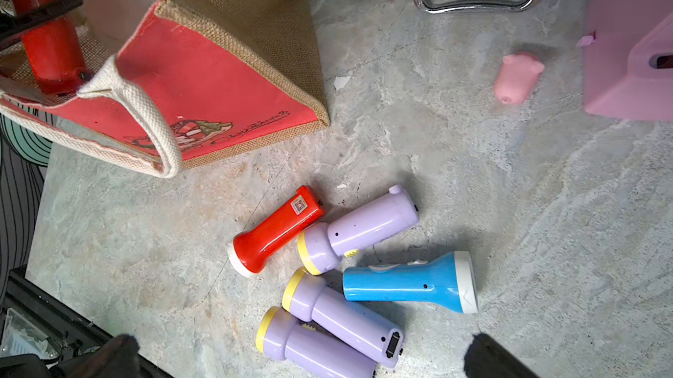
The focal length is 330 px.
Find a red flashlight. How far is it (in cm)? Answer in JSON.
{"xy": [251, 247], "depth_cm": 36.8}
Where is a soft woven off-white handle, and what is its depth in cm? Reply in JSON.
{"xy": [107, 84], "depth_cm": 20.3}
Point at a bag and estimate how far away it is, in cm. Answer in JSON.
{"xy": [193, 21], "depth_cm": 20.1}
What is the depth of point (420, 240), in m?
0.333
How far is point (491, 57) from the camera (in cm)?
32.3
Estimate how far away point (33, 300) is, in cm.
58.5
